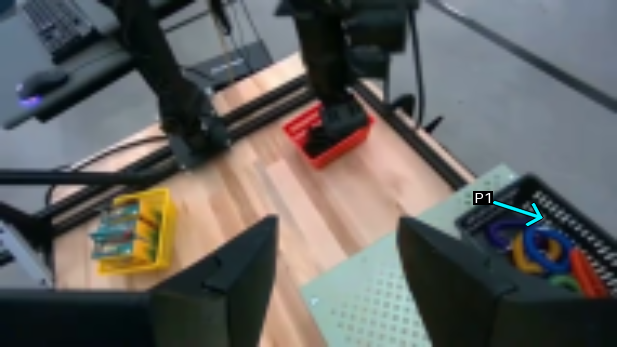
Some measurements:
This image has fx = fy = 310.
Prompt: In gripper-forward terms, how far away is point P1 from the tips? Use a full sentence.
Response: For the fingertips to be even with point P1, the arm must advance 22.5 centimeters.

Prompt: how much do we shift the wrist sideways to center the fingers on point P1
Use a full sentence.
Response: The side offset from the fingertips to point P1 works out to 25.7 centimeters right.

